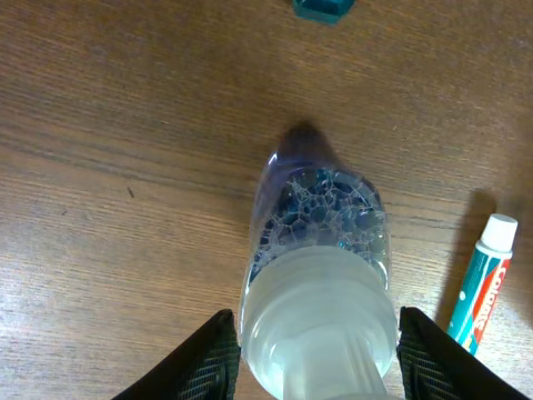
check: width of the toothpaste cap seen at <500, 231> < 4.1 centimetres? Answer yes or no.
yes
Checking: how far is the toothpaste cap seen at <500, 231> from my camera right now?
Estimated at 21.7 centimetres.
